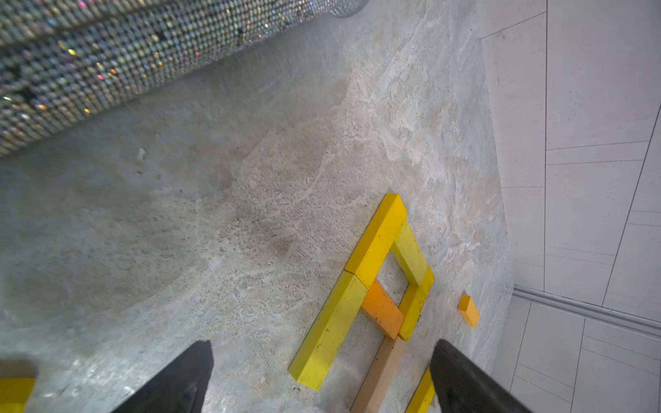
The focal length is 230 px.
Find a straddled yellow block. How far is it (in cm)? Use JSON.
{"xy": [313, 360], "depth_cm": 17.6}
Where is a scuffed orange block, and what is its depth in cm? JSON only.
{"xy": [467, 307], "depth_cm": 40.8}
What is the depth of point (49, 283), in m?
0.09
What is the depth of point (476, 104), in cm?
36.8
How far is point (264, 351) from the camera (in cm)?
16.2
